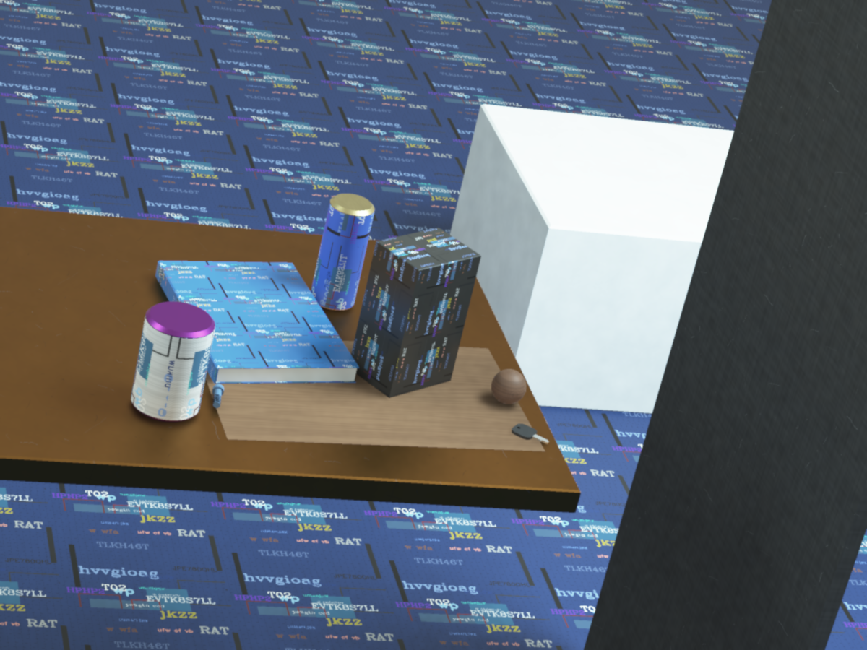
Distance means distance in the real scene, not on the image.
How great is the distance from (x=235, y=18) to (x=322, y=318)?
271.5 centimetres

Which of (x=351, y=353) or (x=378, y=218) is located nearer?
(x=351, y=353)

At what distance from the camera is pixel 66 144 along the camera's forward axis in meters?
4.703

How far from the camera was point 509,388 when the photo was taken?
277.8cm

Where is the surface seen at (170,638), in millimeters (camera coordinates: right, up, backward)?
(-361, -430, -3380)

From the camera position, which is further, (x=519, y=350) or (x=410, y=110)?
(x=410, y=110)

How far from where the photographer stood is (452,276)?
273.1 centimetres

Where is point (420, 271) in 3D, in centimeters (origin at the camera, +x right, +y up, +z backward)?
(-1.4, 5.9, -268.6)

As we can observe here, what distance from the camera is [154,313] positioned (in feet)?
8.482

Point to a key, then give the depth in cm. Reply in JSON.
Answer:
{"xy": [527, 432], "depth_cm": 274.7}

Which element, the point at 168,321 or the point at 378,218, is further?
the point at 378,218

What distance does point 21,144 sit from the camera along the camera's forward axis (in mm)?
4662

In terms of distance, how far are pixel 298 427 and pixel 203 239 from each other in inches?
17.01

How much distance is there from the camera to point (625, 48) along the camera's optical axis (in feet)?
19.075

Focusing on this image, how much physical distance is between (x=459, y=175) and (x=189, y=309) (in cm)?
239.0

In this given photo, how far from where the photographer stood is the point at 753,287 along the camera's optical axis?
3.062m

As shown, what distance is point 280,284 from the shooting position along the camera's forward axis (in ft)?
9.524

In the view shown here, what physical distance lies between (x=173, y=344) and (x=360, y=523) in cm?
121.7

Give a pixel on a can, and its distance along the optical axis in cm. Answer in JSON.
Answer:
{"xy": [342, 251], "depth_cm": 287.4}
